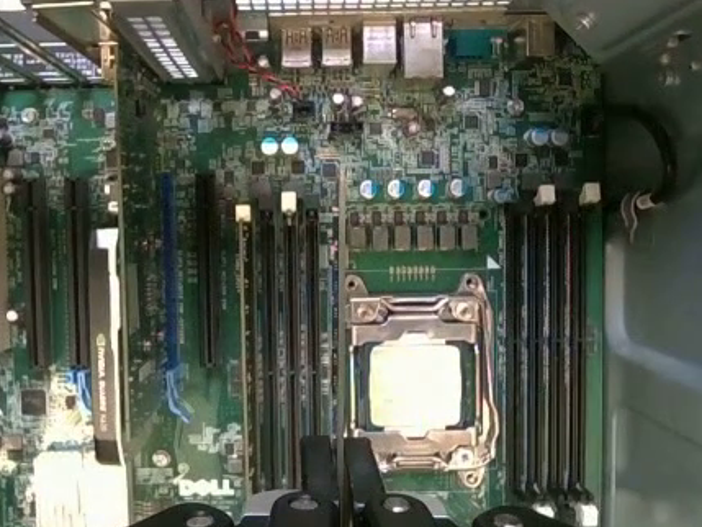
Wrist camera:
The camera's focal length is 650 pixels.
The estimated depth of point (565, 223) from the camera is 31 cm.
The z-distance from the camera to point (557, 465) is 32 cm.
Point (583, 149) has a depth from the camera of 31 cm.
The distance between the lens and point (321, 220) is 30 cm.
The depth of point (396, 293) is 31 cm.
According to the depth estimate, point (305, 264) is 30 cm from the camera.
